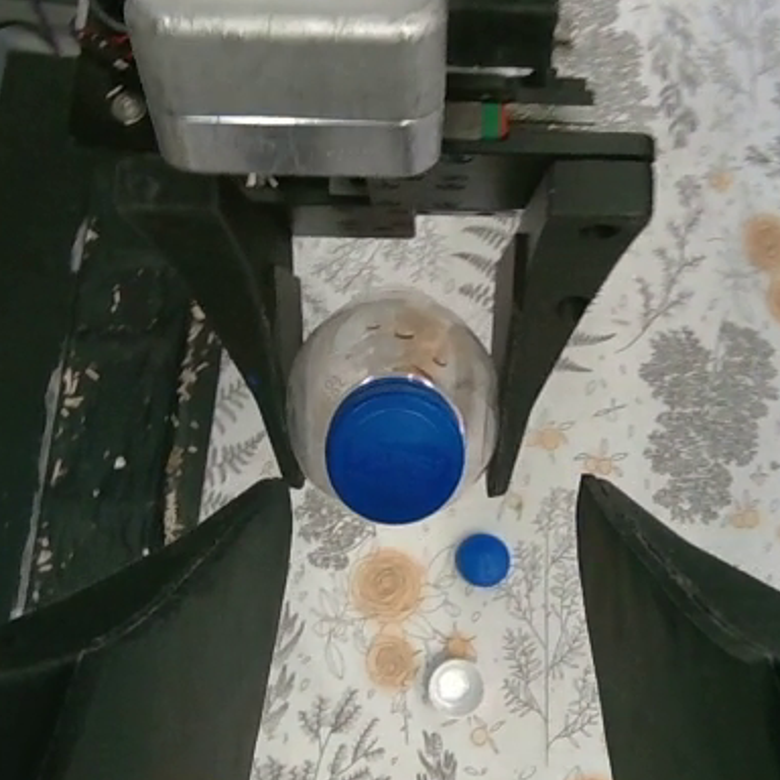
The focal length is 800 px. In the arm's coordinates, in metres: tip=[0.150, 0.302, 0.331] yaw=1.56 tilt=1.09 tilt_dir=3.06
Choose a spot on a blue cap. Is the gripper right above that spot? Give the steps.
Blue cap: pixel (393, 449)
Where the gripper would land: (423, 503)
Offset right in the picture ≈ -0.007 m
Offset up in the picture ≈ 0.011 m
Picture right, in the arm's axes = (cos(yaw), sin(yaw)) = (cos(1.56), sin(1.56)) = (0.011, 1.000)
Picture up, in the arm's axes = (-sin(yaw), cos(yaw)) = (-1.000, 0.011)
Move = offset right × picture right + offset up × picture up = -0.007 × (0.011, 1.000) + 0.011 × (-1.000, 0.011) = (-0.011, -0.007) m
Target = tip + move = (0.150, 0.302) + (-0.011, -0.007) = (0.139, 0.295) m
Length of the move = √((-0.011)² + (-0.007)²) = 0.013 m
Lined up (within 0.02 m)? 0.013 < 0.02, so yes
